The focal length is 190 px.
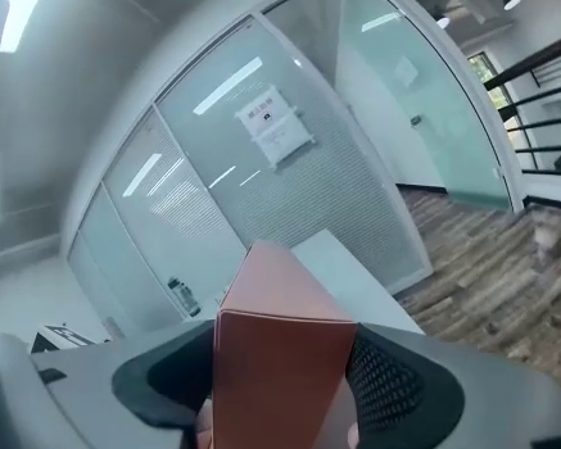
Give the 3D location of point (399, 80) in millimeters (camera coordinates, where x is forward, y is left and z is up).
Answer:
(1458, -1160, 1415)

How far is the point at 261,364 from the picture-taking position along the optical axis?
0.253ft

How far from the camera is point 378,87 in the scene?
1.878m

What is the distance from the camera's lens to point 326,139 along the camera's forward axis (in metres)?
1.191

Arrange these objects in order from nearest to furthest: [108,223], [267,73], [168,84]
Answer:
1. [267,73]
2. [168,84]
3. [108,223]

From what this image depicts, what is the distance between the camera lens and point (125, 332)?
2293mm

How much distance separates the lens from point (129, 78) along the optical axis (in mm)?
1356

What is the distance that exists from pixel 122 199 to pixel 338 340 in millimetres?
2314

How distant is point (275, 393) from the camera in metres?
0.080

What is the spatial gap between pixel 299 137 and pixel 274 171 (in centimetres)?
28.2

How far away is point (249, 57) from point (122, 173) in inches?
62.93

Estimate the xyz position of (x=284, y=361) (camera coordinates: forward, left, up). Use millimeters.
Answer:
(78, -2, -63)

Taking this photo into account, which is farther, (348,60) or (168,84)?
(348,60)

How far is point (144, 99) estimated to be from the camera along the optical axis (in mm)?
1374

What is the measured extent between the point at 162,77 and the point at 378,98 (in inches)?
94.02

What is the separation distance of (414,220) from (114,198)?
11.199 ft

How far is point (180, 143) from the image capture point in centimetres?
139.1

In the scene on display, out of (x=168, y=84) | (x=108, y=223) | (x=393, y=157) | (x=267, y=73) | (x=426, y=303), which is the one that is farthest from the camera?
(x=393, y=157)

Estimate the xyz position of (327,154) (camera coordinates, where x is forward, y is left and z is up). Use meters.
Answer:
(1.212, -0.311, 0.460)

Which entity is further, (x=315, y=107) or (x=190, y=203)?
(x=190, y=203)

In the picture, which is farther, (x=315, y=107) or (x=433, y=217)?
(x=433, y=217)

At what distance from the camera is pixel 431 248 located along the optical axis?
4.675ft

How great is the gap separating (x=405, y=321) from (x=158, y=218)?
1890 mm
